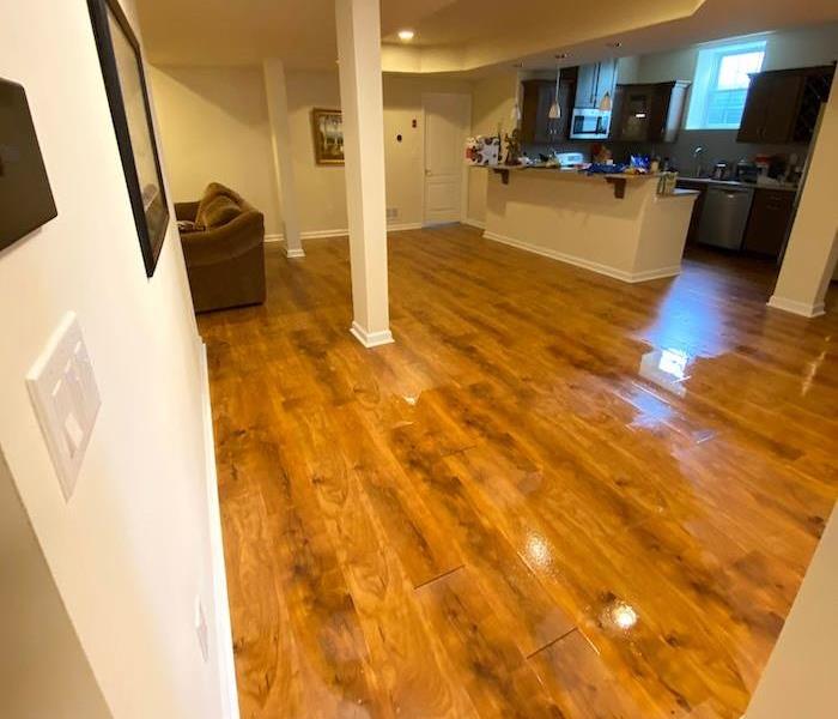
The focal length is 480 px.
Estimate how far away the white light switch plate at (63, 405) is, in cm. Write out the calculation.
Endpoints: (73, 313), (66, 500)
Actual size ≈ 17.6 cm
Size in the image = √((73 - 66)² + (500 - 313)²) = 187 px
Depth = focal length × actual size / size in the image = 480 × 17.6 / 187 = 45.2 cm
